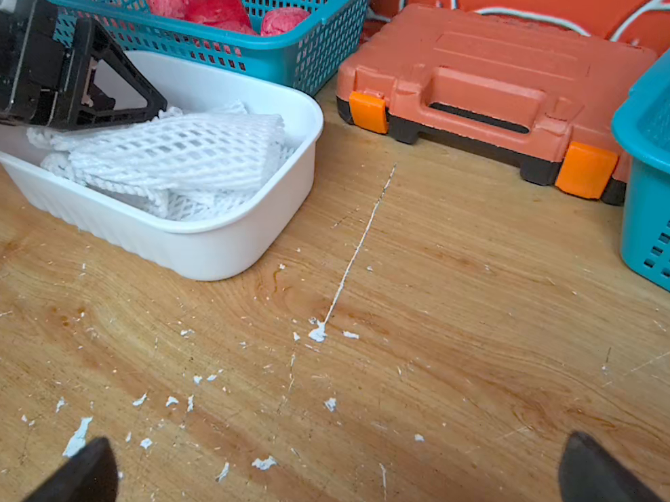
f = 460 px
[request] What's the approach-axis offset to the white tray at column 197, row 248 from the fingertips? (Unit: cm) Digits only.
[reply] 17.8
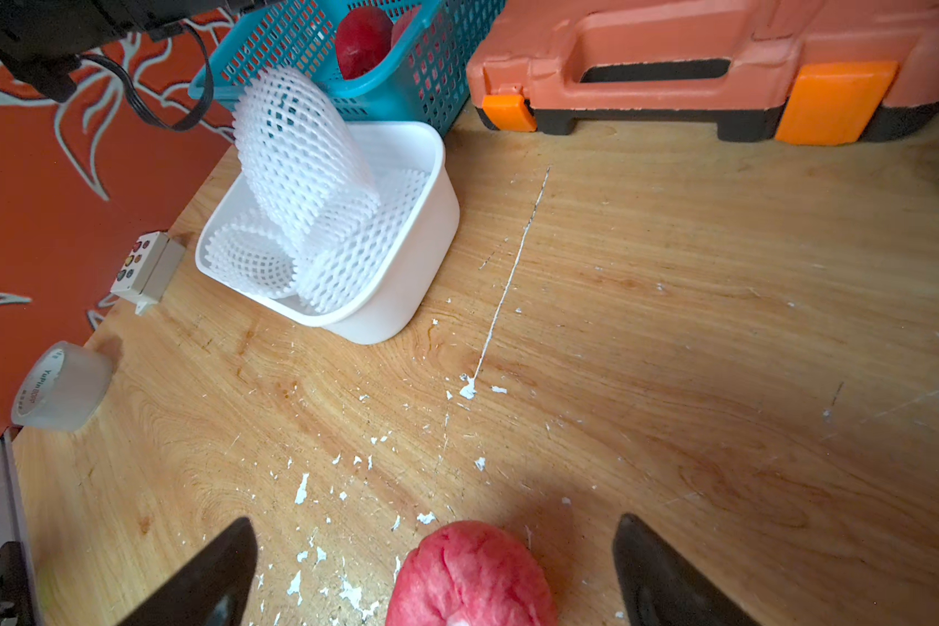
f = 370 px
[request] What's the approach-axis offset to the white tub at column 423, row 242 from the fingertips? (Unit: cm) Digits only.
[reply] 19.6
